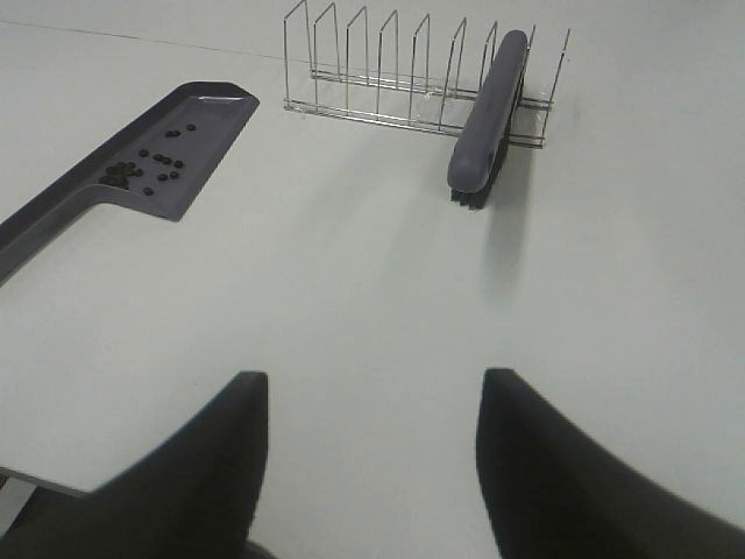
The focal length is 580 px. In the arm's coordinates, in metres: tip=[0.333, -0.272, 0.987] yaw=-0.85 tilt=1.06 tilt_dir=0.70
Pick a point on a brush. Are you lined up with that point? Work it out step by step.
Brush: at (487, 111)
Where the gripper would land, going straight down: below the image
Offset right in the image ≈ 0.101 m
Offset up in the image ≈ 0.327 m
Image right, in the arm's axes = (cos(yaw), sin(yaw)) = (cos(-0.85), sin(-0.85)) = (0.660, -0.751)
Image up, in the arm's axes = (-sin(yaw), cos(yaw)) = (0.751, 0.660)
Move = offset right × image right + offset up × image up = 0.101 × (0.660, -0.751) + 0.327 × (0.751, 0.660) = (0.312, 0.140) m
Target = tip + move = (0.333, -0.272) + (0.312, 0.140) = (0.645, -0.132) m
Length of the move = √(0.312² + 0.140²) = 0.342 m
Lined up (within 0.02 m)? 0.342 ≥ 0.02, so no
